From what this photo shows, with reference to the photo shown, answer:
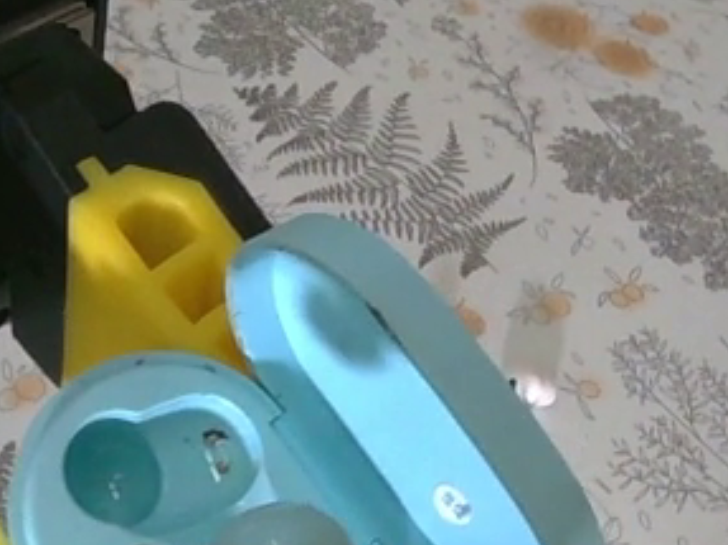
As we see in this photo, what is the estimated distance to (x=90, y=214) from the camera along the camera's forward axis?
0.14 metres

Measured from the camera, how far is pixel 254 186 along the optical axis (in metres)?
0.47

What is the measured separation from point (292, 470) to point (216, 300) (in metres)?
0.03

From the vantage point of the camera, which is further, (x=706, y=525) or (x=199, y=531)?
(x=706, y=525)

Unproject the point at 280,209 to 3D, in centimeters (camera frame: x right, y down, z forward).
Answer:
(-3.9, -3.0, 45.8)

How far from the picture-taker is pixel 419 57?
538 millimetres

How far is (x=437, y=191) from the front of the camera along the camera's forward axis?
0.48 metres

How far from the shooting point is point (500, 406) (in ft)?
0.35

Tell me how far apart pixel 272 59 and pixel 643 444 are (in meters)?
0.27

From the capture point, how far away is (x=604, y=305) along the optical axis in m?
0.45

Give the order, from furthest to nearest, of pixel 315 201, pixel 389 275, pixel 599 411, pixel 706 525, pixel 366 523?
pixel 315 201
pixel 599 411
pixel 706 525
pixel 366 523
pixel 389 275

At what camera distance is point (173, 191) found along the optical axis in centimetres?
14.6

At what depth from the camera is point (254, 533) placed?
9.2 cm

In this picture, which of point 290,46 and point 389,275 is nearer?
point 389,275

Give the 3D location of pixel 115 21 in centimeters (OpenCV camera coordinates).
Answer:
(-13.6, -13.8, 52.7)

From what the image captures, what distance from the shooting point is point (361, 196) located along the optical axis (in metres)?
0.47

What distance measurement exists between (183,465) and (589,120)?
42.5 cm

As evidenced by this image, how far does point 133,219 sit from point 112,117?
0.02m

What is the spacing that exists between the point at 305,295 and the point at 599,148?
0.41 m

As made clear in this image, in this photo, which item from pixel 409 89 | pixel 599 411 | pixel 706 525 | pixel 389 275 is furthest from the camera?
pixel 409 89

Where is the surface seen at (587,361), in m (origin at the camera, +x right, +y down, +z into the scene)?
(0.093, 0.037, 0.428)

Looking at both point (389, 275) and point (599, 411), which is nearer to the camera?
point (389, 275)

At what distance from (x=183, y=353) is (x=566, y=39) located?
0.47 m
